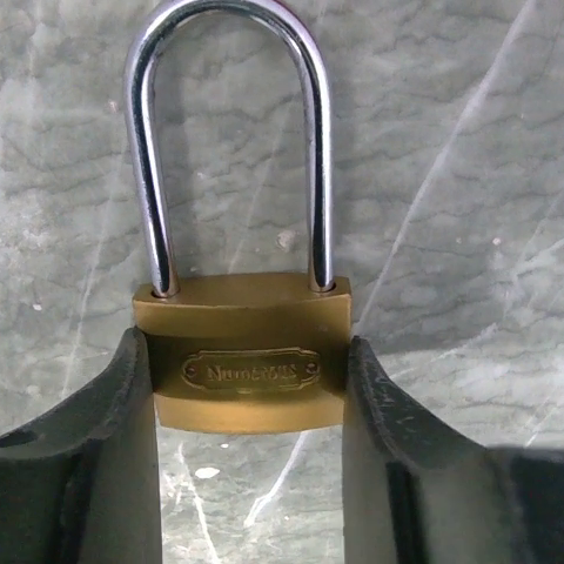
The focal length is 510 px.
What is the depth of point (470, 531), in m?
0.03
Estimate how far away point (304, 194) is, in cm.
12.9
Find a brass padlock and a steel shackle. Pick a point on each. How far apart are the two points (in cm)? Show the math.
Brass padlock: pixel (248, 331), depth ~ 12.8 cm
Steel shackle: pixel (136, 99), depth ~ 11.5 cm
Difference in the image plane ~ 5.9 cm
Depth difference = 12.8 - 11.5 = 1.3 cm
Total distance = sqrt(difference in the image plane**2 + depth difference**2) = sqrt(5.9**2 + 1.3**2) = 6.0 cm
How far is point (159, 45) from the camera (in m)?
0.11
